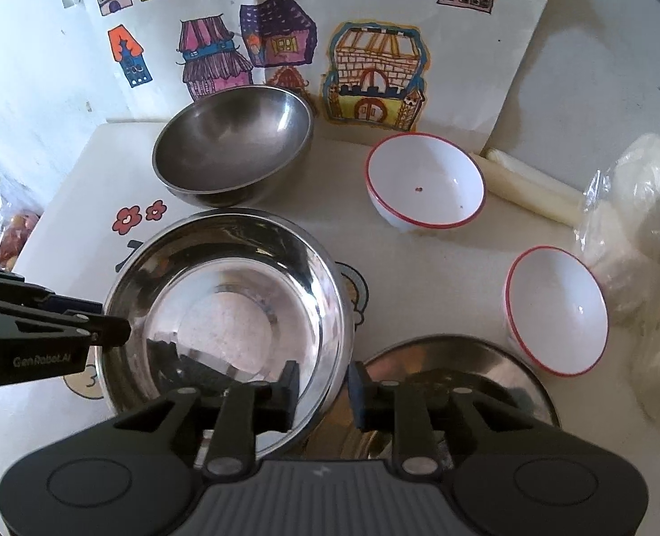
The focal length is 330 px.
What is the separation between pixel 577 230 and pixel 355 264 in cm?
17.5

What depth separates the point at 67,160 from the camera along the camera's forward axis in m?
0.460

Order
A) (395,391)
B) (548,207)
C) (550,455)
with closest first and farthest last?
(550,455)
(395,391)
(548,207)

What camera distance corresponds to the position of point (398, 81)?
0.713 ft

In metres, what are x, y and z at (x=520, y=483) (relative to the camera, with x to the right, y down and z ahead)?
(0.035, 0.038, 0.043)

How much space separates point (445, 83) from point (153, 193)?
0.866ft

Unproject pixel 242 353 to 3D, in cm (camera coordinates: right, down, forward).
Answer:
(-5.6, 5.4, 20.2)

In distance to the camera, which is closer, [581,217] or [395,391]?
[395,391]

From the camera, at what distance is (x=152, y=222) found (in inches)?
10.20

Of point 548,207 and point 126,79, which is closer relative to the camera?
point 548,207

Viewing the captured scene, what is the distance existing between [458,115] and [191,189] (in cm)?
21.1

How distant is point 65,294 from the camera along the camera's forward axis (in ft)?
0.776

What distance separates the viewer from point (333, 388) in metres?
0.168

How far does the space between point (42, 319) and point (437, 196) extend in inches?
10.72

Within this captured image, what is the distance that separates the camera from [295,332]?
20.4 centimetres

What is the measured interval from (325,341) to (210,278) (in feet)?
0.301

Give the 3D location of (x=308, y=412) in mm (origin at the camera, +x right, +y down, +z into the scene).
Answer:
(-11, 76, 162)

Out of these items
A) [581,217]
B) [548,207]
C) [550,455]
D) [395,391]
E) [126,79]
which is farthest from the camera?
[126,79]

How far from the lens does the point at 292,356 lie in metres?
0.199

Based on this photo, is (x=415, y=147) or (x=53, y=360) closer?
(x=53, y=360)

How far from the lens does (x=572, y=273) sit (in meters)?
0.195

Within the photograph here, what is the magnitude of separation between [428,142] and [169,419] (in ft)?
0.806

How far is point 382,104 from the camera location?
0.787 feet
